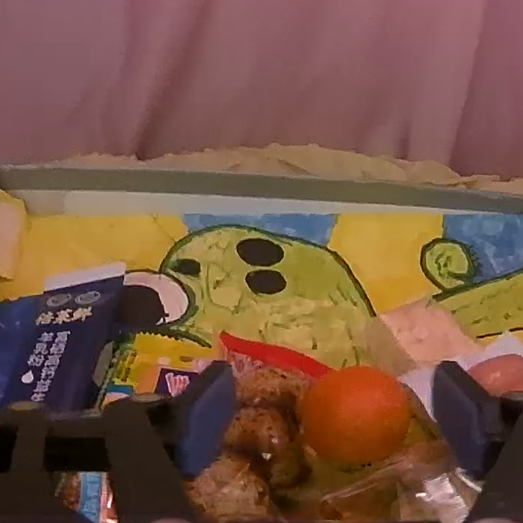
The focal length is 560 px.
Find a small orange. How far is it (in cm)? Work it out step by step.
Location: (356, 416)
Opposite edges: (303, 425), (410, 406)
Span in pixels = √((410 - 303)² + (425 - 406)²) = 109 px
Actual span ≈ 3.5 cm
Distance from the camera = focal length · actual span / span in pixels = 560 · 3.5 / 109 = 18.0 cm
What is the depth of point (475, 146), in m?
0.447
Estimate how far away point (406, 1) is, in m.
0.357
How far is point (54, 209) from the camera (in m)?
0.281
